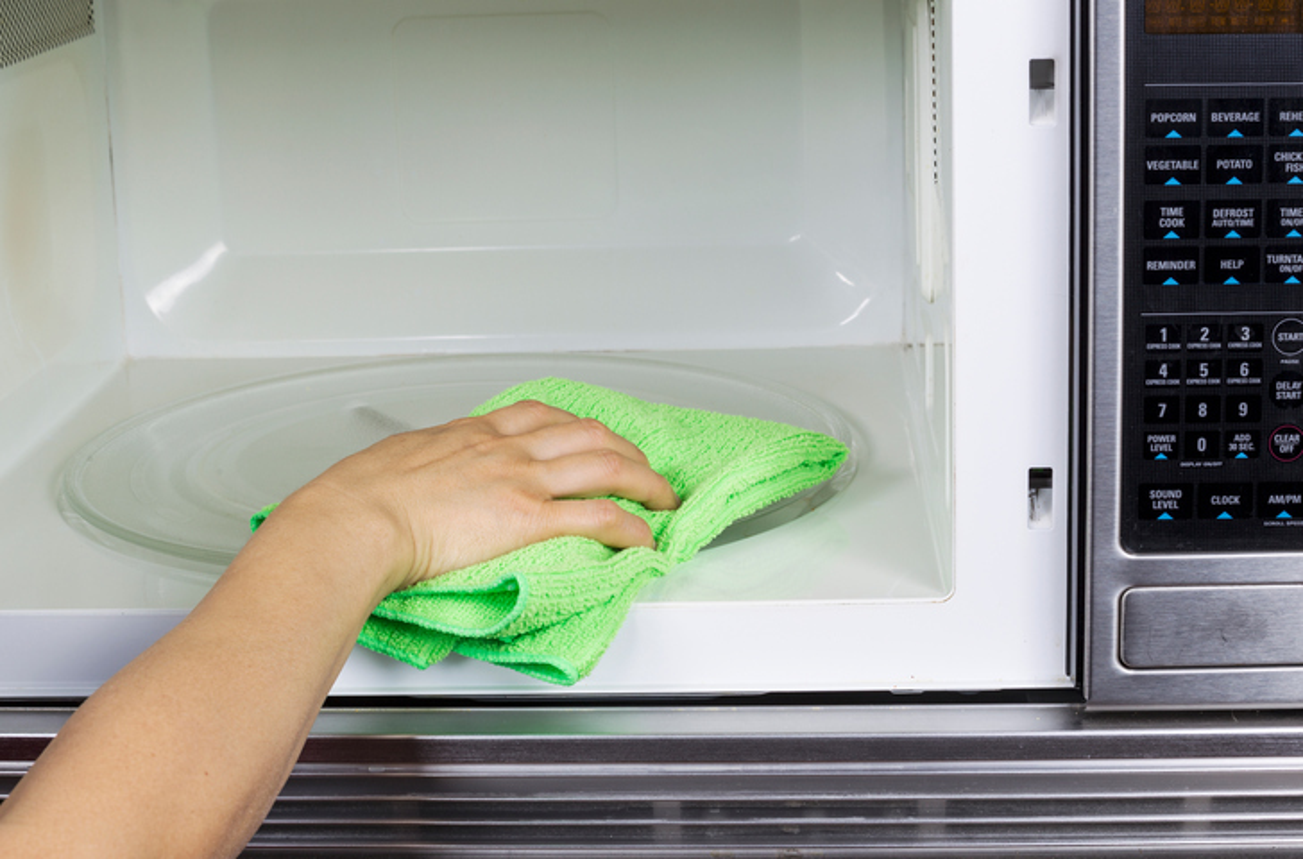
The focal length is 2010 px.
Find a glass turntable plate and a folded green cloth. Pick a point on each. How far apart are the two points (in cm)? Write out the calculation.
Glass turntable plate: pixel (346, 416), depth ≈ 99.1 cm
Folded green cloth: pixel (593, 577), depth ≈ 72.7 cm
Offset in the image plane ≈ 14.3 cm
Depth offset = 99.1 - 72.7 = 26.4 cm
Total distance = √(offset in the image plane² + depth offset²) = √(14.3² + 26.4²) = 30.0 cm
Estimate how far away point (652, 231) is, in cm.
108.3
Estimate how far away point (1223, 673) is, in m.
0.745
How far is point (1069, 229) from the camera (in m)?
0.718
